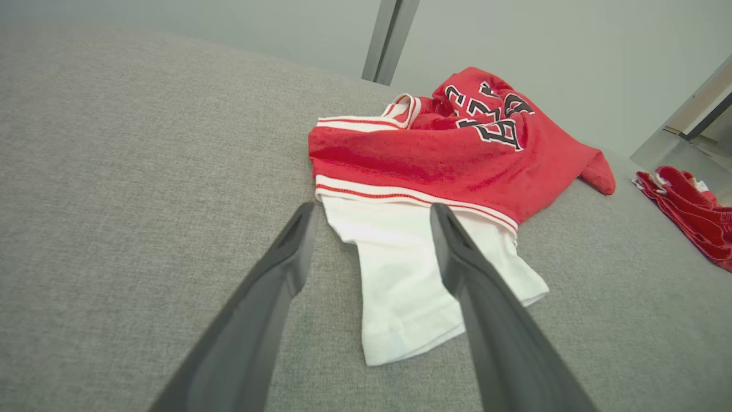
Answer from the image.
For my depth test, please say which of pixel (315, 25) and pixel (131, 68) is the farther object.
(1) pixel (131, 68)
(2) pixel (315, 25)
=> 2
Quick one: depth of pixel (517, 185)?
(1) 0.078 m
(2) 0.139 m
(3) 0.447 m
(4) 0.250 m
=> 4
Between pixel (523, 272) and pixel (306, 325), which is nearer the lens?
(1) pixel (523, 272)
(2) pixel (306, 325)
=> 2
